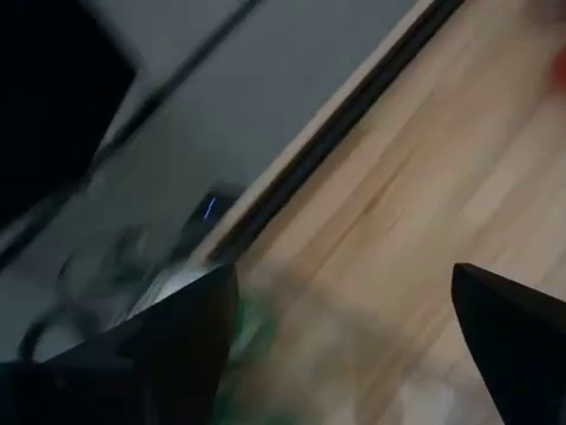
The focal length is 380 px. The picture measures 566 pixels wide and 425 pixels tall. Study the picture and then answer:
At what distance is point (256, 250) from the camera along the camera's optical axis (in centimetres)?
36.8

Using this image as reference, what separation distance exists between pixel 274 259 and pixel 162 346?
0.297m

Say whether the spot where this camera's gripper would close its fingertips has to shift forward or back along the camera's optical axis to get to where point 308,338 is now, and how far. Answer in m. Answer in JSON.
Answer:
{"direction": "forward", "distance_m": 0.223}

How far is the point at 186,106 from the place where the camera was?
1.539 meters

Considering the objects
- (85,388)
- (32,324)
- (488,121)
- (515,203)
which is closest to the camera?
(85,388)

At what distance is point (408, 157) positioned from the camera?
364 mm

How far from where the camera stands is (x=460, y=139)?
35.7cm

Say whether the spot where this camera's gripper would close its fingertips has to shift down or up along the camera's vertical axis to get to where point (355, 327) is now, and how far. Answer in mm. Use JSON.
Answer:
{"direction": "down", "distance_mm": 79}

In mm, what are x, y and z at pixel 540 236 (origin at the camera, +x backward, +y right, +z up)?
(-314, 222, -21)

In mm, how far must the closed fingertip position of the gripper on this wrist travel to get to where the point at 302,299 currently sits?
242

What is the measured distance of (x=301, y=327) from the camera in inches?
13.23

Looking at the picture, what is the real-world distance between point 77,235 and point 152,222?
30.9 cm

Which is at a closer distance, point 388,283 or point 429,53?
point 388,283

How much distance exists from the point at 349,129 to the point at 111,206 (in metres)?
1.298

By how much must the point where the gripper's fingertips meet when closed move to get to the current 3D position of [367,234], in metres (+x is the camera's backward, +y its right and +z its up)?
(-0.241, 0.061, 0.000)

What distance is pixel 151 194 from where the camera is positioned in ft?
4.730

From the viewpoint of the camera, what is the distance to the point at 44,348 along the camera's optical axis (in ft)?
4.401

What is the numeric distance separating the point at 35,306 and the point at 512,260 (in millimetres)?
1563

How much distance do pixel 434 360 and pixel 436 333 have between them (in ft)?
0.071

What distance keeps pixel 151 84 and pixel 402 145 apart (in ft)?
4.897

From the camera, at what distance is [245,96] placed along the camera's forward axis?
1.489m

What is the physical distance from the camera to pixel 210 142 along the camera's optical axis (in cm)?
145.3

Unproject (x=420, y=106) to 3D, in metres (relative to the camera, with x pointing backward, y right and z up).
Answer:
(-0.378, 0.139, 0.107)

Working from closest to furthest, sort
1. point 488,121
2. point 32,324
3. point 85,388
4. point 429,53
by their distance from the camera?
point 85,388
point 488,121
point 429,53
point 32,324

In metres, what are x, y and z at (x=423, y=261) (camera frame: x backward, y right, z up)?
(-0.330, 0.125, -0.043)

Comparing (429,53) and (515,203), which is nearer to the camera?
(515,203)

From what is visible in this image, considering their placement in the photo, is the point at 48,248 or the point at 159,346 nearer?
the point at 159,346
